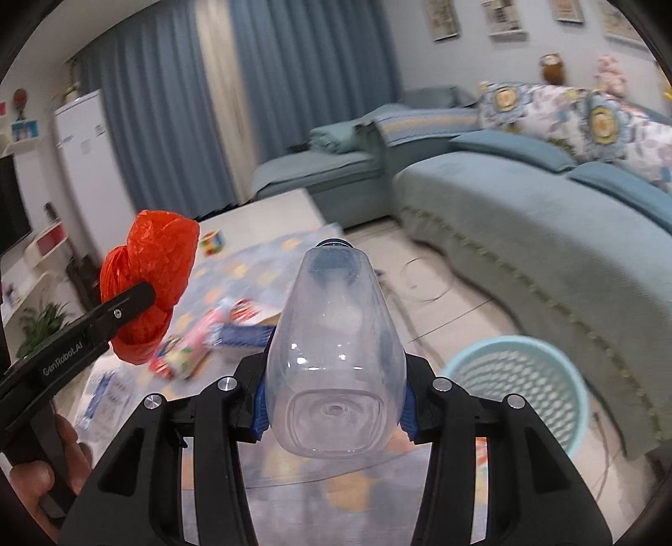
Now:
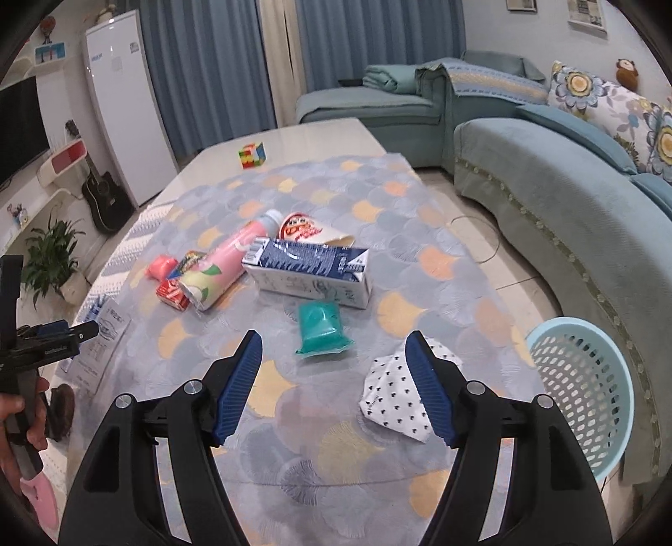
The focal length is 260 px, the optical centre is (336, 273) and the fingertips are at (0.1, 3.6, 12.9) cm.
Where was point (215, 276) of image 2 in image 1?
[190, 353]
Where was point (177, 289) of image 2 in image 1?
[164, 365]
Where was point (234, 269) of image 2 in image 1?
[201, 348]
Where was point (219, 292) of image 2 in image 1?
[193, 365]
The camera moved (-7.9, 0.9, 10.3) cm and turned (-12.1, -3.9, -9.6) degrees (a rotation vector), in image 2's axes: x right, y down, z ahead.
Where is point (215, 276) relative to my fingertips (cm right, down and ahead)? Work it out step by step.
Same point in image 1: (190, 353)
Lens distortion: too large to triangulate
Depth ≈ 27.6 cm
Right of the camera ≈ -14.0 cm
Down from the camera ≈ 0.4 cm
From the fingertips = (right, down, depth) − fingertips = (-14.0, 0.4, 27.6) − (0.1, 3.6, 12.9) = (-14.1, -3.2, 14.7) cm
Would the fingertips close on that exact spot? no
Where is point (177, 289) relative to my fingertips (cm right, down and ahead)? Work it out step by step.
Same point in image 1: (164, 365)
Lens distortion: too large to triangulate
Depth ≈ 29.4 cm
Right of the camera ≈ -20.8 cm
Down from the camera ≈ 2.1 cm
From the fingertips = (right, down, depth) − fingertips = (-20.8, 2.1, 29.4) − (0.1, 3.6, 12.9) = (-20.9, -1.5, 16.5) cm
Would the fingertips close on that exact spot? no
